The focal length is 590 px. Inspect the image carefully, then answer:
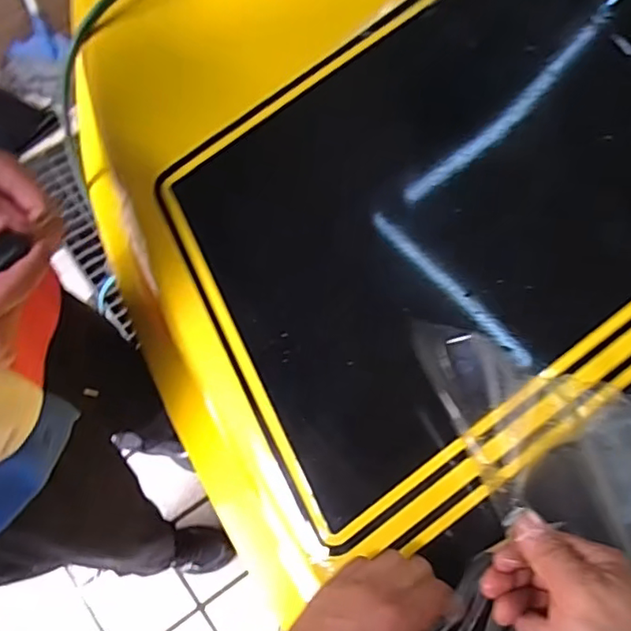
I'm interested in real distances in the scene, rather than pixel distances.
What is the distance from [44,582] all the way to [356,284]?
1604mm

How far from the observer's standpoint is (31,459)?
60.6 cm

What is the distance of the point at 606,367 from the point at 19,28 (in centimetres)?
219.3

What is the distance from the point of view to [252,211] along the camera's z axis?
1.973 ft

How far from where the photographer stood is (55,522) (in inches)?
28.05

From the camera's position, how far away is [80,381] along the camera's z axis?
2.390 feet

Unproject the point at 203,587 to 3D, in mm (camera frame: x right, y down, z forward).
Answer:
(-282, 693, 1443)

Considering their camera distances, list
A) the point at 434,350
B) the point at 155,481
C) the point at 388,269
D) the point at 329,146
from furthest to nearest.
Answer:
the point at 155,481 > the point at 329,146 > the point at 388,269 > the point at 434,350

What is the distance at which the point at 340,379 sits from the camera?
52.1cm

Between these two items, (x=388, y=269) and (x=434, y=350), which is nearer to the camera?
(x=434, y=350)

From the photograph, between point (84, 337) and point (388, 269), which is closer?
point (388, 269)

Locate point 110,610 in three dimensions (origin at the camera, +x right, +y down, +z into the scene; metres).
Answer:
(-0.502, 0.733, 1.424)

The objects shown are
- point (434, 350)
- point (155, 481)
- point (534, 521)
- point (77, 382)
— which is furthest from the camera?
point (155, 481)

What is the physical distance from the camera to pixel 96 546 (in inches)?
31.24

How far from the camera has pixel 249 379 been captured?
1.755 feet

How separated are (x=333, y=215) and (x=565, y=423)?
0.940 ft

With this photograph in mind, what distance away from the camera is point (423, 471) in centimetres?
46.9

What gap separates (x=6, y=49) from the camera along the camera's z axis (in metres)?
2.110

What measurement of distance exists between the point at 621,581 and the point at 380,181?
0.401m

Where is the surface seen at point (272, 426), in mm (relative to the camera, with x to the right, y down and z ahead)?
(-36, 99, 514)

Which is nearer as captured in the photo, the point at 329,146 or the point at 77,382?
the point at 329,146

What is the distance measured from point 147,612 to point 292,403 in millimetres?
1186

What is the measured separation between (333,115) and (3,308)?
341 millimetres
